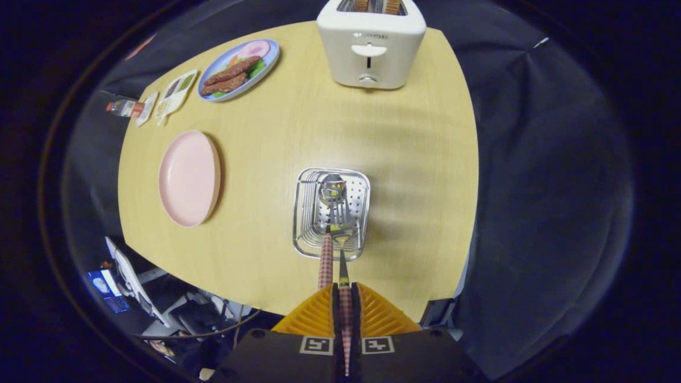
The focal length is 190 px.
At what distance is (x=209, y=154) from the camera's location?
0.304 m

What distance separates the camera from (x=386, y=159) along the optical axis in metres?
0.293

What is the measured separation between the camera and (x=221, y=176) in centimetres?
31.4

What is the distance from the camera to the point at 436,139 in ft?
0.939

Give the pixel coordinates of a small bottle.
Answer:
(124,108)

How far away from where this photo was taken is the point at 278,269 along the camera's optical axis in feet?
1.036

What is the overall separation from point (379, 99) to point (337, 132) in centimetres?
10.1

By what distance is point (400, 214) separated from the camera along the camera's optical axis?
11.56 inches

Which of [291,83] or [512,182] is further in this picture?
[512,182]

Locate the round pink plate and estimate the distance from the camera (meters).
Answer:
(189, 179), 0.313 meters

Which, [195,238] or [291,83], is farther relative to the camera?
[195,238]

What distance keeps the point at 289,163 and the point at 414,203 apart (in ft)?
0.708

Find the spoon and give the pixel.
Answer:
(329, 193)

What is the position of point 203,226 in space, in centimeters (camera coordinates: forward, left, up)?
(32.2, 29.1, -8.0)

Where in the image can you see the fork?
(341,240)

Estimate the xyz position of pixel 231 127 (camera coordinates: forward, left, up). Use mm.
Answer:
(309, 212, 145)

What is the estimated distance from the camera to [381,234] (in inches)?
11.67

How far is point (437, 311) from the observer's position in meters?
0.263

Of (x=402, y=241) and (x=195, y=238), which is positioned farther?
(x=195, y=238)

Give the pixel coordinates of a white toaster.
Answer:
(370, 40)

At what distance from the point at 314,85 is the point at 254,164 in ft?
0.632

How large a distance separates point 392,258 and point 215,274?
38.5 cm

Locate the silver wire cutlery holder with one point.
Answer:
[303,213]
